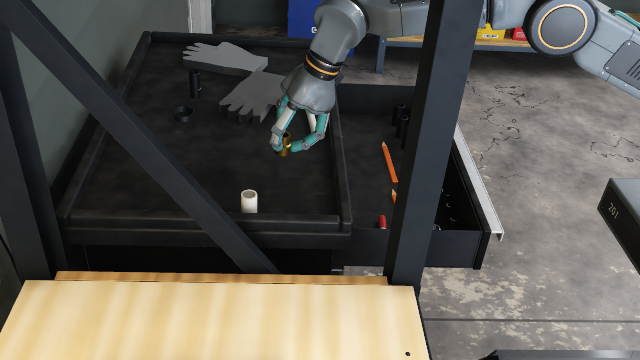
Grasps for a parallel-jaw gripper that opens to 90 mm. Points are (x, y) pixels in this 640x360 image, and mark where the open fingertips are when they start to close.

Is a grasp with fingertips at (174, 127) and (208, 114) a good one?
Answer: No

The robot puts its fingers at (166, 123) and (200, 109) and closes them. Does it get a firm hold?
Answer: Yes

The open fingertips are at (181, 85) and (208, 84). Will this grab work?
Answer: Yes

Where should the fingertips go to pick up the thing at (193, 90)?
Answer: [[185, 85], [205, 84]]

